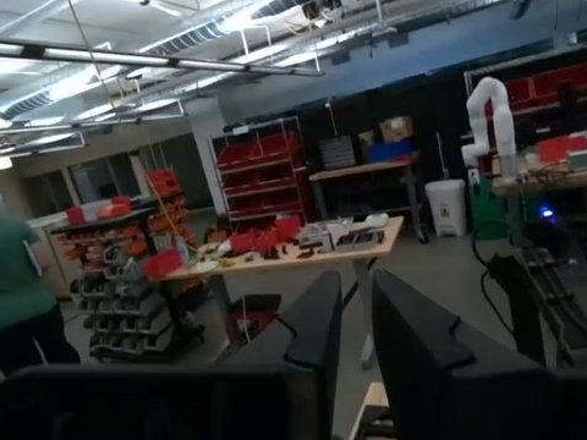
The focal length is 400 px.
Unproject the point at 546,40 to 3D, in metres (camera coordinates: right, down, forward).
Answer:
(3.438, -2.445, 5.094)

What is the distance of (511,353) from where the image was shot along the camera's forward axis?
5.8 centimetres

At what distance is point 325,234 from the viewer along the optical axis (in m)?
2.860

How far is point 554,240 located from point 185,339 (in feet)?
10.550

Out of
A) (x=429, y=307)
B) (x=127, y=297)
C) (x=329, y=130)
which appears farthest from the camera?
(x=329, y=130)

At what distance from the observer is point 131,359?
345.6 cm

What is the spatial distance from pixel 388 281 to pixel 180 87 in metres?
6.804

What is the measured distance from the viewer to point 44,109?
19.660 feet

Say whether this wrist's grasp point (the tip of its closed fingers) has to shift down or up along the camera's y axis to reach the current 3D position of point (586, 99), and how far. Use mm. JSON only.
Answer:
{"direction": "up", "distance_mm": 1276}

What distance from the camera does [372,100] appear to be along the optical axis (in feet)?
18.211

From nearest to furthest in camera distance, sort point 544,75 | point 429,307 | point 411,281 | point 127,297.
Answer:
1. point 429,307
2. point 127,297
3. point 411,281
4. point 544,75

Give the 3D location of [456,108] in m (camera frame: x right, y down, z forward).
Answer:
(2.170, -1.487, 5.090)

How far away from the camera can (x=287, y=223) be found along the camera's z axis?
329.1 cm

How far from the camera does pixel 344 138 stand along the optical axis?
543.4 cm

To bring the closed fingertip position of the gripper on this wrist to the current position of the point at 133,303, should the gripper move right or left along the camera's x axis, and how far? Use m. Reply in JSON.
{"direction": "left", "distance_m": 1.301}

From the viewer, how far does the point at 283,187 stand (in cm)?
587.9

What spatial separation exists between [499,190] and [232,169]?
4523 millimetres

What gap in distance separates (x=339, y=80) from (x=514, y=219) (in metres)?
4.329

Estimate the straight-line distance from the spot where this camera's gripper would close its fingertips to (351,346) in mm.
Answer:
3019

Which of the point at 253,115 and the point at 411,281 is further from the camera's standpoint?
the point at 253,115

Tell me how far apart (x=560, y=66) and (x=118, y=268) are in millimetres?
5223

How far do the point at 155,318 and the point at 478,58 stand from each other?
5266 millimetres

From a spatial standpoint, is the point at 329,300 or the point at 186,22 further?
the point at 186,22

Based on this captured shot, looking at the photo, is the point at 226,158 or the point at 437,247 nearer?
the point at 437,247

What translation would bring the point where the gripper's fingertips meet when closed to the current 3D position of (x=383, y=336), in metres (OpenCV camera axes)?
(0.002, 0.007, -0.018)

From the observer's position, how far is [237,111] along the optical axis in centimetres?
652.5

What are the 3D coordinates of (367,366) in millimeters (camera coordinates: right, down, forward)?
(506, 994, 2646)
